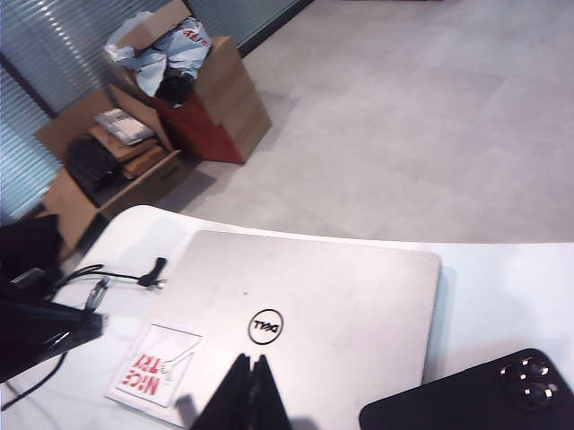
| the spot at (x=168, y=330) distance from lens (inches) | 18.6 |
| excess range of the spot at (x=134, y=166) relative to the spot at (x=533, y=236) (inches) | 24.6 |
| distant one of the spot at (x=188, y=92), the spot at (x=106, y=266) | spot at (x=188, y=92) |
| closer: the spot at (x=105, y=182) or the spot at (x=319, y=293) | spot at (x=319, y=293) |
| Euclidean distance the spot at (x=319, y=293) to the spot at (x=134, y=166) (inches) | 61.2 |
